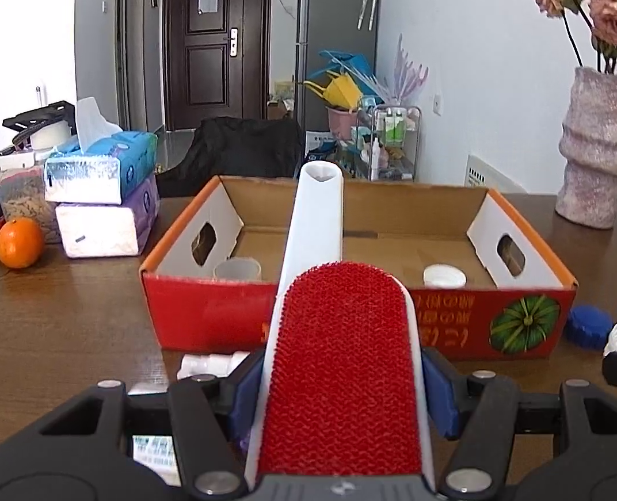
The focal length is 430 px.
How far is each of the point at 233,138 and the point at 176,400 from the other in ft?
5.70

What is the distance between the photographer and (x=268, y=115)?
4.33 meters

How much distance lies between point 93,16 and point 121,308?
2.88m

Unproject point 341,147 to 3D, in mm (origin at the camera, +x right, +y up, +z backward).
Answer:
(200, 640, -2623)

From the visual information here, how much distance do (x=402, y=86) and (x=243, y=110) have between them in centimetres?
264.7

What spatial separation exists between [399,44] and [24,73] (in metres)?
2.33

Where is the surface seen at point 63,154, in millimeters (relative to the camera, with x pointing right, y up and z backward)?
(-274, 105, -414)

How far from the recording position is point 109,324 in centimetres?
35.0

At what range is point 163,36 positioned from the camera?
401.6cm

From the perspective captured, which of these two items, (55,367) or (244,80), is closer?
(55,367)

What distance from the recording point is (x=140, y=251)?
0.47 m

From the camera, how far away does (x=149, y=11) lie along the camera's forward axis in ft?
11.66

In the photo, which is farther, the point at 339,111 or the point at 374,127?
the point at 339,111

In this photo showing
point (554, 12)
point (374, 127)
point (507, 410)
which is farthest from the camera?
point (374, 127)

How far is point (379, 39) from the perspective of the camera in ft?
8.79

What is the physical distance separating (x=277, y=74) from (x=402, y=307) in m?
4.64

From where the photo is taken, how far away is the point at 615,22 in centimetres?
32.4

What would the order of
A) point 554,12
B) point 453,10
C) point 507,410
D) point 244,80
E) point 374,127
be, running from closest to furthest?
point 507,410, point 554,12, point 453,10, point 374,127, point 244,80

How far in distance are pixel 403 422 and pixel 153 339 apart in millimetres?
281

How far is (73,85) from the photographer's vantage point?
2217 millimetres

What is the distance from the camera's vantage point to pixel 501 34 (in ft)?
4.00

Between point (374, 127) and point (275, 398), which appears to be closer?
point (275, 398)

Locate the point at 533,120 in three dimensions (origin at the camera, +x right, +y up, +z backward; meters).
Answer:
(0.659, 0.390, -1.111)
